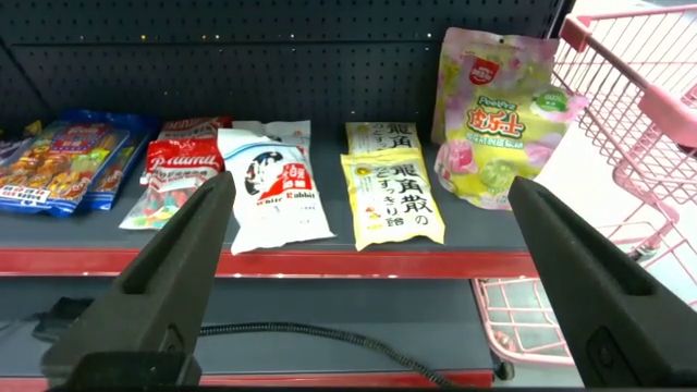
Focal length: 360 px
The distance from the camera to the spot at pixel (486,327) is 76.1 cm.
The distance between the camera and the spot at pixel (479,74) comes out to 47.9 cm.
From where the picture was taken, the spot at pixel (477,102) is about 46.7 cm away.
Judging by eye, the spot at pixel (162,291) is 8.1 cm from the camera.
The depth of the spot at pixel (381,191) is 51.2 cm.
